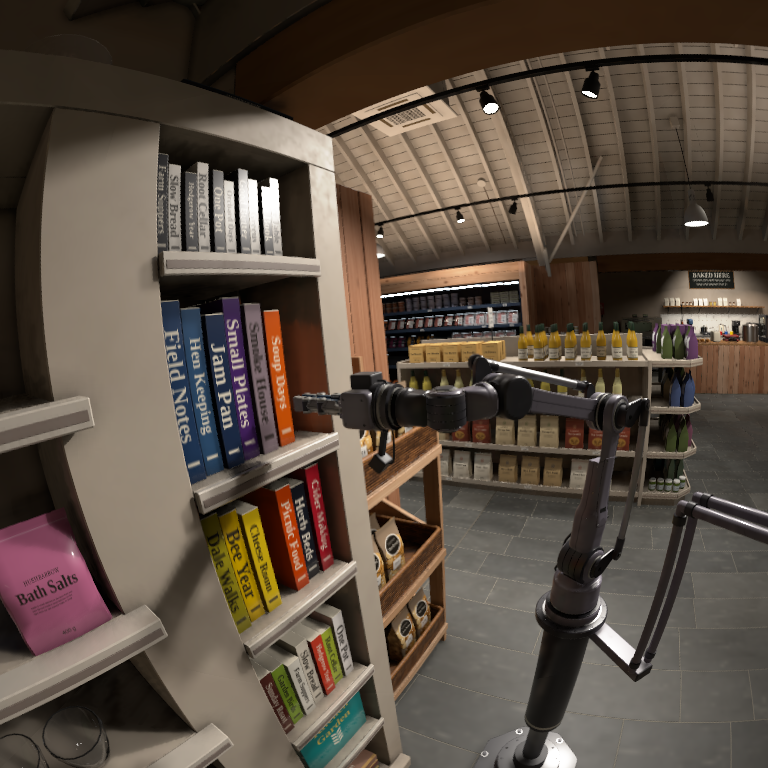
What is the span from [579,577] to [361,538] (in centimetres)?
46.7

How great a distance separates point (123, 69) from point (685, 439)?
11.265 feet

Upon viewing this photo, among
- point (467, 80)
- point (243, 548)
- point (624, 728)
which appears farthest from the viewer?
point (467, 80)

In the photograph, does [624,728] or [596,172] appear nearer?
[624,728]

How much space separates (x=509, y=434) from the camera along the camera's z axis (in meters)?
3.128

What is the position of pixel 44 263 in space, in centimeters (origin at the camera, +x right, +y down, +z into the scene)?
(-36.9, -13.1, 30.1)

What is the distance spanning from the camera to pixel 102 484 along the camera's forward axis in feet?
1.206

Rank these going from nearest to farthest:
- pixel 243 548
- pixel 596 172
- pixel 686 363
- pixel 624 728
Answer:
pixel 243 548 < pixel 624 728 < pixel 686 363 < pixel 596 172

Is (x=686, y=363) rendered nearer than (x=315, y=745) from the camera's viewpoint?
No

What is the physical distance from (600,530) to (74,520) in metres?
0.896

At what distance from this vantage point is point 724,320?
6.608 m

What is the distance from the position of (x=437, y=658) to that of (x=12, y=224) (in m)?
2.151

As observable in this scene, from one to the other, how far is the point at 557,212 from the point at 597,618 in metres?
5.716

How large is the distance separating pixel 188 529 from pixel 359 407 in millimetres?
293

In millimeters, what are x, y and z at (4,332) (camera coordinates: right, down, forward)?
(-688, -93, 472)

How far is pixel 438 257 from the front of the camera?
21.232 ft

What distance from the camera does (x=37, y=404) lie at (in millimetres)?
312

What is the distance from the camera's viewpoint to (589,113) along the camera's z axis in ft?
11.443

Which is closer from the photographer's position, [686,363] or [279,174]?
[279,174]

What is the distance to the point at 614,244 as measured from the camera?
4960 millimetres

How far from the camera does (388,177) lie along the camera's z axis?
5.369 meters

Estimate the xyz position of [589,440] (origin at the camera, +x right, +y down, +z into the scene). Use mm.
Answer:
(1608, 442, 2769)

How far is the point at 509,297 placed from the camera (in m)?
5.451
